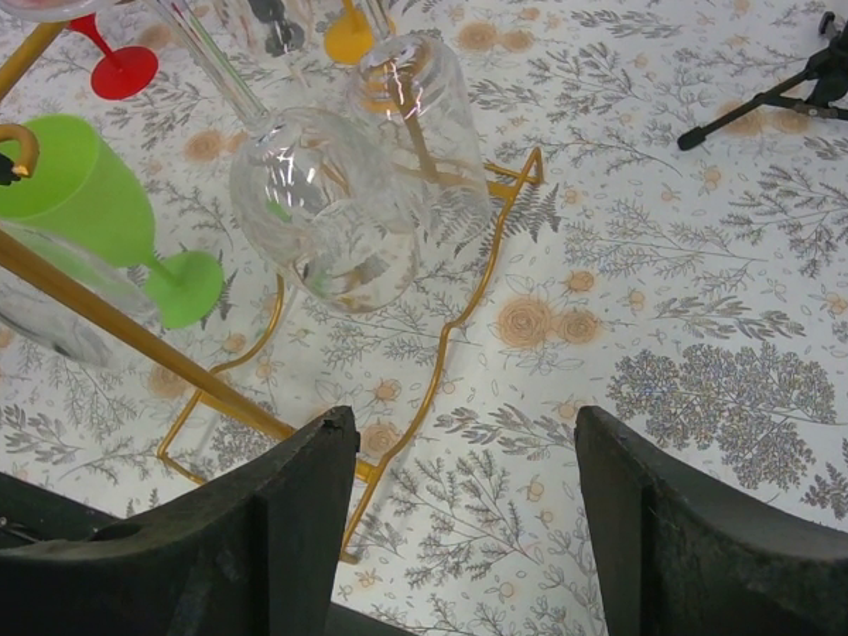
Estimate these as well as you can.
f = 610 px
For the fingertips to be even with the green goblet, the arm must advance 0.22 m.
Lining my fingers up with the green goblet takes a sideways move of 0.24 m to the left.
